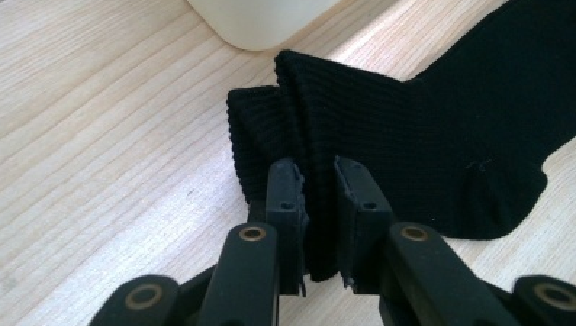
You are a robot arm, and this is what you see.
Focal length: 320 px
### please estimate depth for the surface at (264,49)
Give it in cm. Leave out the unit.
17.5

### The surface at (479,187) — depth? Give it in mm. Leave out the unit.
163

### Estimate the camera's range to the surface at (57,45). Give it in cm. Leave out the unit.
16.7

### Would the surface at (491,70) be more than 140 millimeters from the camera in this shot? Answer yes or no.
Yes.

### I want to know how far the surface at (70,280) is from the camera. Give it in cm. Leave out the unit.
14.0

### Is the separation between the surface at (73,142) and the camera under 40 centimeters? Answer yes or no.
Yes.

